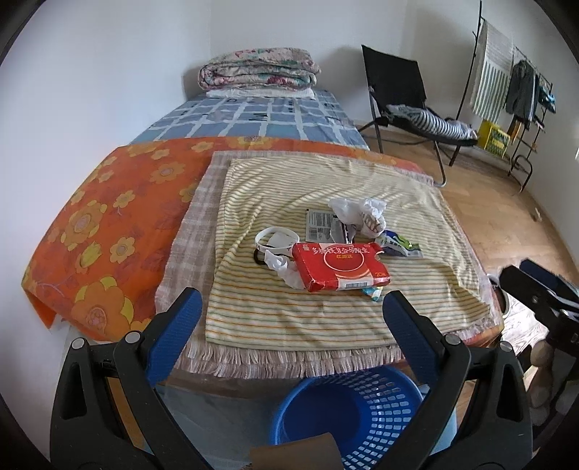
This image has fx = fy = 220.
The distance from the camera to the torn grey packet @ x=320, y=225 comes out to 16.0 inches.
From where the picture was taken, the striped yellow cloth @ x=326, y=325 is about 11.2 inches away.
The red carton @ x=339, y=265 appears at a camera distance of 11.7 inches.
In terms of distance to the camera, between the blue-green wrapper @ x=398, y=246 and the folded quilt @ x=258, y=71 the larger belongs to the folded quilt.
The straight-line distance between the crumpled white bag @ x=362, y=214 and the orange flowered sheet @ x=109, y=223 is 21.1 inches.
The crumpled white bag @ x=362, y=214 lies at roughly 14.3 inches from the camera.
The depth of the black folding chair @ x=405, y=97 is 50.9 inches.
